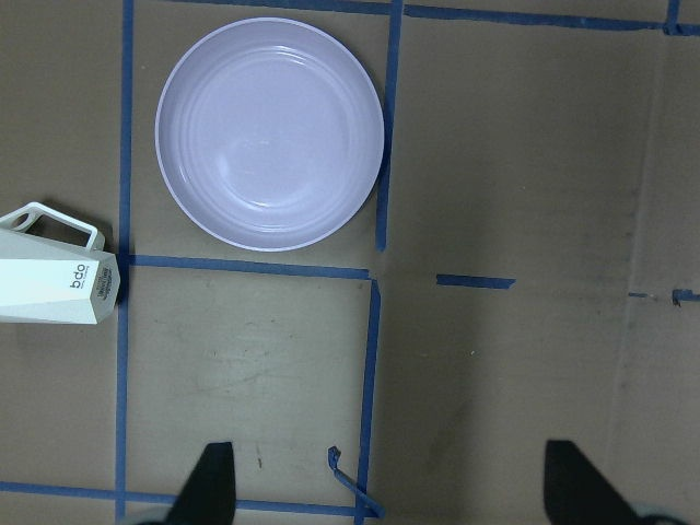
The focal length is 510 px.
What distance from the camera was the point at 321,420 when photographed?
19.47 inches

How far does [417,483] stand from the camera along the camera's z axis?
50.1 centimetres

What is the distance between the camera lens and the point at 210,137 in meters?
0.457

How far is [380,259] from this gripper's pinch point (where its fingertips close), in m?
0.321

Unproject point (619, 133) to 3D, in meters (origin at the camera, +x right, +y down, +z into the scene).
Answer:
(0.241, -0.117, 0.460)

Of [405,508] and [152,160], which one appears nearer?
[152,160]

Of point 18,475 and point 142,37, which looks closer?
point 142,37

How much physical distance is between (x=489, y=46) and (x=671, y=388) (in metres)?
0.368

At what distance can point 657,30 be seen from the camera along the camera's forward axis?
1.475 feet

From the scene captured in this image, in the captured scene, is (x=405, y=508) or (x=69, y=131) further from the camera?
(x=405, y=508)

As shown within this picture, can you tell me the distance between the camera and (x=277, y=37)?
1.438 feet

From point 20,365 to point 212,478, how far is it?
47.1 centimetres

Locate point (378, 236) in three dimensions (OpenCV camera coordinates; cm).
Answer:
(2.3, -2.3, 47.3)

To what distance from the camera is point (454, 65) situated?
0.454 m

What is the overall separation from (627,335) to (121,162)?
50.2 cm

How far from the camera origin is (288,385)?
49.1cm

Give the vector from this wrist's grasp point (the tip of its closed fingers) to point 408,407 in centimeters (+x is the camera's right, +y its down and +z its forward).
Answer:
(4.0, 8.3, 33.2)

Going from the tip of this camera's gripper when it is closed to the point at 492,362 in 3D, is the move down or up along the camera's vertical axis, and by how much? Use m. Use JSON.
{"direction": "down", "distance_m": 0.038}

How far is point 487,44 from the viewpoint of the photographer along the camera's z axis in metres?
0.452

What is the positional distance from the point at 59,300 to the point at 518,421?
16.89 inches

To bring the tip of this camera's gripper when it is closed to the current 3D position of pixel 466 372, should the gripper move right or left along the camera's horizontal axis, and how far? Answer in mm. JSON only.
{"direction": "right", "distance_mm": 96}

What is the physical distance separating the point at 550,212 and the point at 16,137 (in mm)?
499

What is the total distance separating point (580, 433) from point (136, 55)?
54.9cm

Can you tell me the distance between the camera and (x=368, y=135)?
0.448 m

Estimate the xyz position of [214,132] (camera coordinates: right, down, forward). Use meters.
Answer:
(-0.126, -0.117, 0.457)
